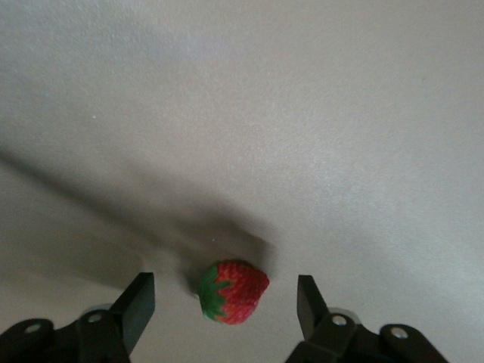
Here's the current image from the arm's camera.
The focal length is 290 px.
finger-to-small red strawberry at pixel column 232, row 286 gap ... 12 millimeters.
